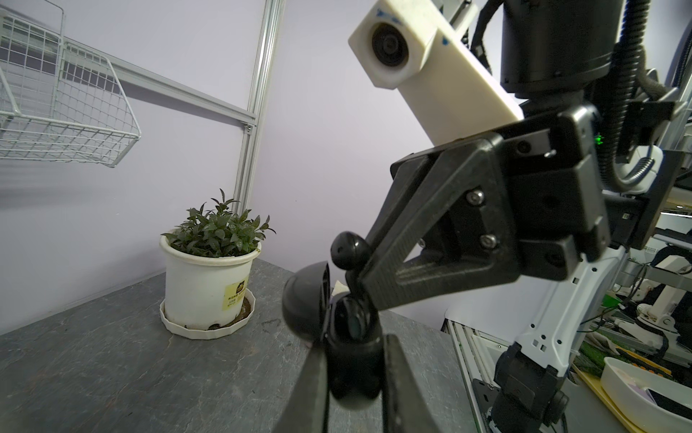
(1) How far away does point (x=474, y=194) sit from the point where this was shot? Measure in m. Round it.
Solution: ~0.10 m
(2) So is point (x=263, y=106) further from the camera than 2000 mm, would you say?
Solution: no
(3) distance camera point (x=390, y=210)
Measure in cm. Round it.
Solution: ~11 cm
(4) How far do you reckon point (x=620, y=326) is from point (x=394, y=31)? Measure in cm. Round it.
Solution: ~146 cm
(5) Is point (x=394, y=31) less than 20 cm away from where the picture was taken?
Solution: yes
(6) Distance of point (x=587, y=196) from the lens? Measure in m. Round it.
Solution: ~0.09 m
